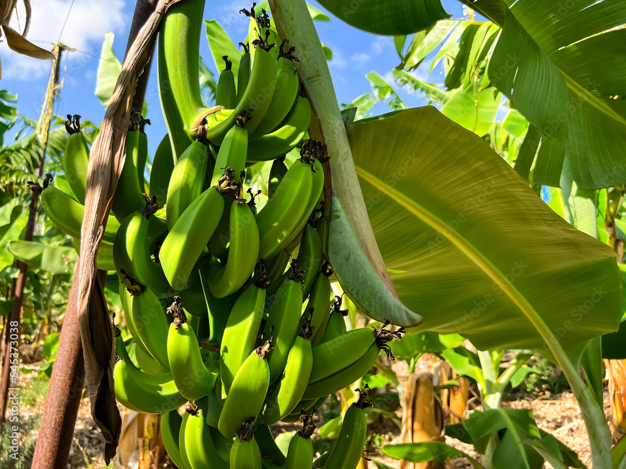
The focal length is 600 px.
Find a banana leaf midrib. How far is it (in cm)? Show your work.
Pixel: (471, 255)
Edge pixels: (356, 167), (566, 354)
Apparent size = √((566 − 356)² + (354 − 167)²) = 281 px
Real size ≈ 51.4 cm
Distance from the camera = focal length × real size ÷ apparent size = 600 × 51.4 ÷ 281 = 109.8 cm
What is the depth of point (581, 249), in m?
1.014
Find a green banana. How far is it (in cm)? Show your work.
Pixel: (242, 329)
Edge pixels: (225, 390), (263, 265)
Apparent size = √((263 − 225)² + (390 − 265)²) = 131 px
Real size ≈ 14.5 cm
Distance from the camera = focal length × real size ÷ apparent size = 600 × 14.5 ÷ 131 = 66.4 cm
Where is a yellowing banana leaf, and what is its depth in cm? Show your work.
Pixel: (478, 240)
Edge pixels: (350, 126), (591, 337)
Apparent size = √((591 − 350)² + (337 − 126)²) = 320 px
Real size ≈ 57.5 cm
Distance from the camera = focal length × real size ÷ apparent size = 600 × 57.5 ÷ 320 = 107.8 cm
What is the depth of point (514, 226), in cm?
101.6
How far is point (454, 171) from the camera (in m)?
0.960
